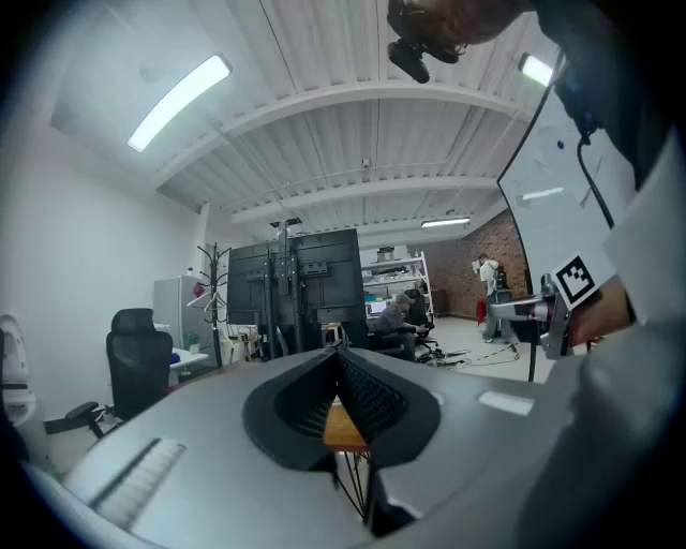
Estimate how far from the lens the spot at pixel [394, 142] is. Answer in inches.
about 61.3 inches
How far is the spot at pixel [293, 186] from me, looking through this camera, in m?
about 2.214 metres
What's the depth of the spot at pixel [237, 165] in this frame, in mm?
about 1627 millimetres
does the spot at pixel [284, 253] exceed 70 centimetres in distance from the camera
yes
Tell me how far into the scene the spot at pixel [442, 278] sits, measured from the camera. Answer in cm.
about 380.3 centimetres
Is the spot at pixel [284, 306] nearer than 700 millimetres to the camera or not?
no
